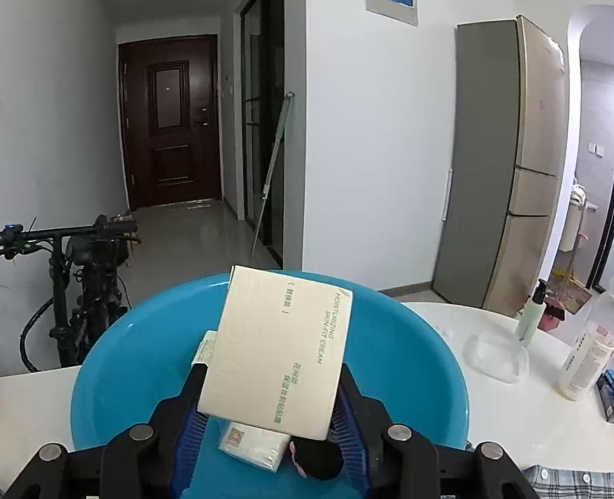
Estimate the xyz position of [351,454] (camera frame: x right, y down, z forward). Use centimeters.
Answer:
(1.4, 5.7, 7.6)

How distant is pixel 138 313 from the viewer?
0.31m

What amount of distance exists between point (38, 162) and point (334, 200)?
4.889ft

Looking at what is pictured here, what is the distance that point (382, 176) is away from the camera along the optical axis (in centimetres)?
162.5

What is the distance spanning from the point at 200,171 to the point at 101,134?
1.56 meters

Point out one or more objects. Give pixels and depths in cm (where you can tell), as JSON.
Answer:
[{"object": "white worktop", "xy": [531, 421]}, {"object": "beige cream box", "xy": [278, 354], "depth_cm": 9.5}, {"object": "shallow clear dish", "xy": [497, 359]}, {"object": "green pump bottle", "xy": [533, 312], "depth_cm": 40.8}, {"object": "small white carton", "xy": [253, 446], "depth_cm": 23.8}, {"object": "clear bottle", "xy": [593, 343]}]

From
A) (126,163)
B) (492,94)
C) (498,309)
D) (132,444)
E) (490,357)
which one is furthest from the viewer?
(126,163)

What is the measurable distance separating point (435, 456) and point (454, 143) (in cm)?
197.6

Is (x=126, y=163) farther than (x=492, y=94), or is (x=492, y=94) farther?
(x=126, y=163)

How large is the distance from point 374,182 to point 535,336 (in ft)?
4.17

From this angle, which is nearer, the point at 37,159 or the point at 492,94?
the point at 37,159

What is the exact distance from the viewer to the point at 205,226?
3.17m

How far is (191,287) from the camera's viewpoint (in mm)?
365

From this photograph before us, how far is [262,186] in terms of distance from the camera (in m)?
2.77

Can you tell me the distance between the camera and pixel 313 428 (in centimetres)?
8.6

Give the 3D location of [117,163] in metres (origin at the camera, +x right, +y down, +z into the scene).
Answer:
(-2.098, -1.045, 3.068)

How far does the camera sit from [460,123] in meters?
1.62

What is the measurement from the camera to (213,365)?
0.298 feet
